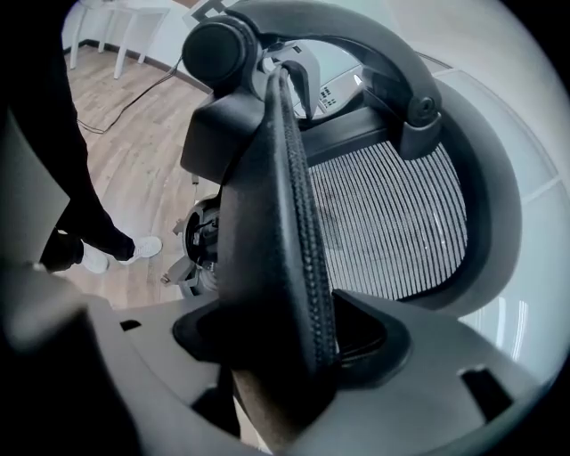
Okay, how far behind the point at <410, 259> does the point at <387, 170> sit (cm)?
11.9 cm
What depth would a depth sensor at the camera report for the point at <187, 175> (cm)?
85.7 cm
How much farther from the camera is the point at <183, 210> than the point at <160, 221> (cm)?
12.0 cm
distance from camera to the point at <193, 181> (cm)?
88.6 cm
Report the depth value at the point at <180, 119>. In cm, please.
86.1 cm
